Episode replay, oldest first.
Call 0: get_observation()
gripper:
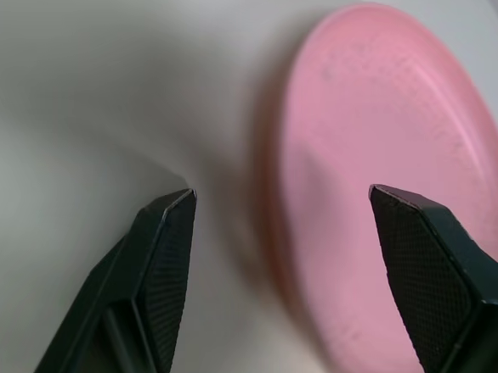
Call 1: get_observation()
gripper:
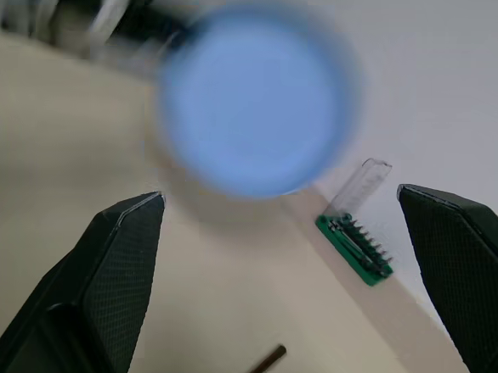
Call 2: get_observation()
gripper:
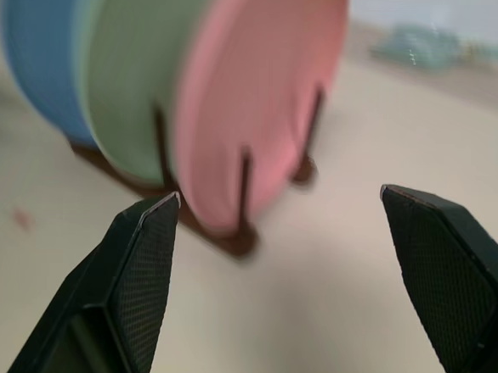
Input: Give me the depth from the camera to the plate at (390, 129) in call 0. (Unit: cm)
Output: 17.9 centimeters
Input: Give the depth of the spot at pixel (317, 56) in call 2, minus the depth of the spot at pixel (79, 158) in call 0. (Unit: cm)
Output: 15.8 centimeters
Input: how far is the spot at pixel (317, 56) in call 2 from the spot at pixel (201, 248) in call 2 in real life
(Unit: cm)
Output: 16.9 centimeters
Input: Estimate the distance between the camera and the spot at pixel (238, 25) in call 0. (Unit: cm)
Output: 12.9 centimeters
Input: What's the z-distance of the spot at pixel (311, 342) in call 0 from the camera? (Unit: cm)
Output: 11.3 centimeters
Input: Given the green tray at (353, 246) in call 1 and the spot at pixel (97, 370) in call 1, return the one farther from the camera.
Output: The green tray at (353, 246) in call 1
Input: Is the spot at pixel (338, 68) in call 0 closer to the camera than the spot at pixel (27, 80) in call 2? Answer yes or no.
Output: Yes
